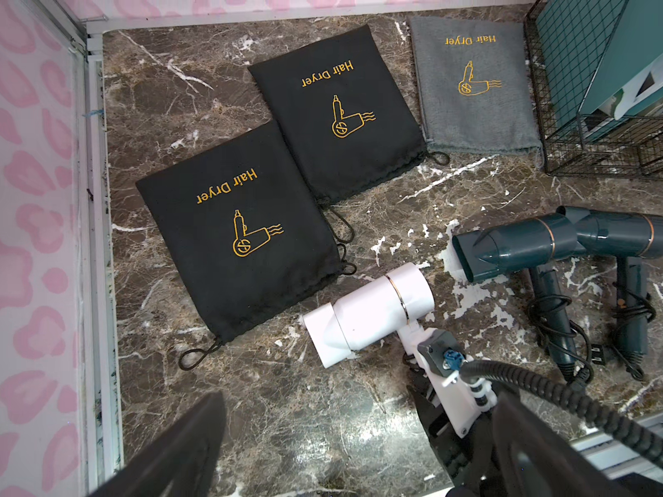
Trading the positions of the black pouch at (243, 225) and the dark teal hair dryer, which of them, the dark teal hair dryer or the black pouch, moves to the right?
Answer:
the black pouch
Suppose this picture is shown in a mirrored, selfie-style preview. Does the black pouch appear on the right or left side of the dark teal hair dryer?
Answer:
right
